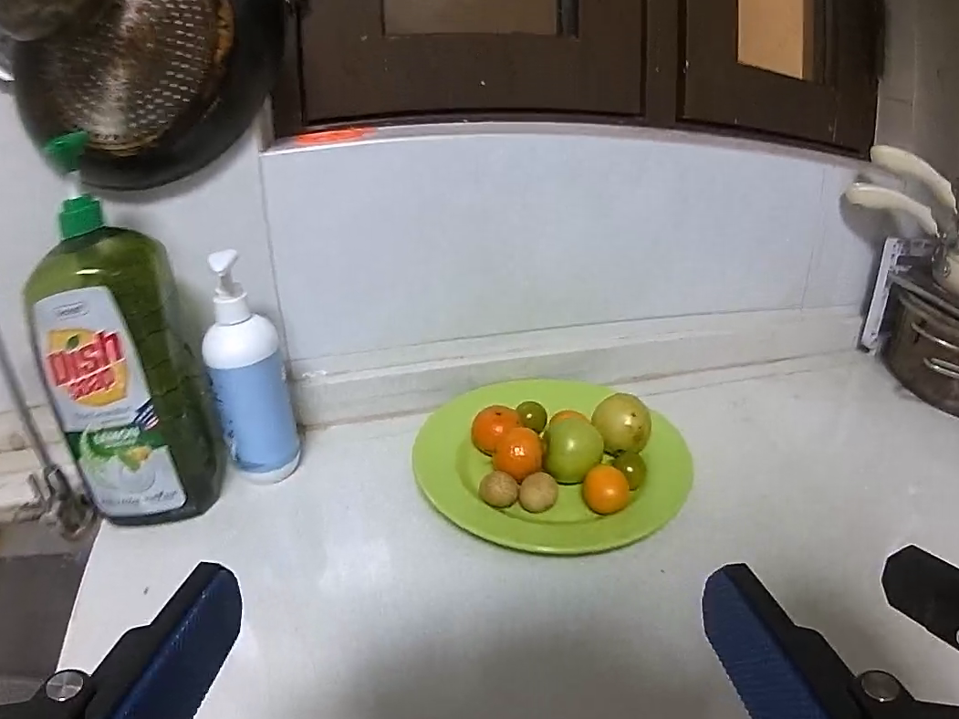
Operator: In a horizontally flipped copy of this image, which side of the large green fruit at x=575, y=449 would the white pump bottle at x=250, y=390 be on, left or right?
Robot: right
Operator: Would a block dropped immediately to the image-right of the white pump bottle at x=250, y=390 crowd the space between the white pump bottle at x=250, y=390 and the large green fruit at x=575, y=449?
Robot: yes
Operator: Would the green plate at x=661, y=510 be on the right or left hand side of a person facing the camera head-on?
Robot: left
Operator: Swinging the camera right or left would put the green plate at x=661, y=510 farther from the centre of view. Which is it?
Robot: left
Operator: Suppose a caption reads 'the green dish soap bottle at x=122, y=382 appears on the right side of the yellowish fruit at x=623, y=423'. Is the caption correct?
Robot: no
